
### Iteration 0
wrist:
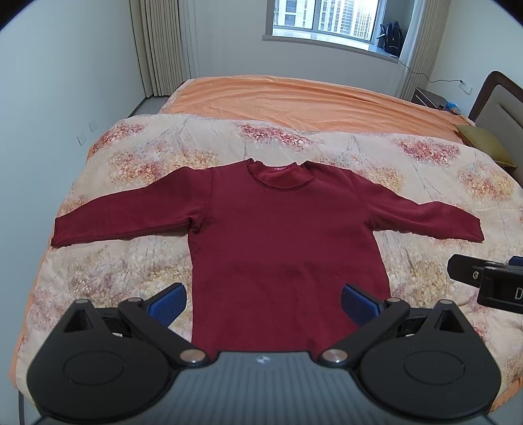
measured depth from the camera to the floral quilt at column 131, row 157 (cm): 57

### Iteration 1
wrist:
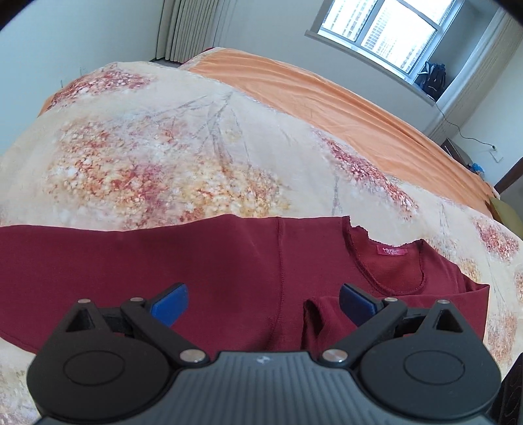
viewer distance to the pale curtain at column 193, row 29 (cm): 149
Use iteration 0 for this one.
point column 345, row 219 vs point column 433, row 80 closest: point column 345, row 219
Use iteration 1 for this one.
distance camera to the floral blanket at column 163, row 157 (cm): 25
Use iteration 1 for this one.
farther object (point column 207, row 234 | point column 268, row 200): point column 268, row 200
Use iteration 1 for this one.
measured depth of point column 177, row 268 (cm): 20
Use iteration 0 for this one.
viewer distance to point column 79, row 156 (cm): 130
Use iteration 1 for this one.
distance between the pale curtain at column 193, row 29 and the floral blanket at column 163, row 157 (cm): 206
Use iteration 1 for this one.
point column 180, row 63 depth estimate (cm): 173
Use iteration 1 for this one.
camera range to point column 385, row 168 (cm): 71
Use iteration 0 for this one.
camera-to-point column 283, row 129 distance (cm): 71
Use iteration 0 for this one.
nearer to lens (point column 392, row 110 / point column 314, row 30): point column 392, row 110
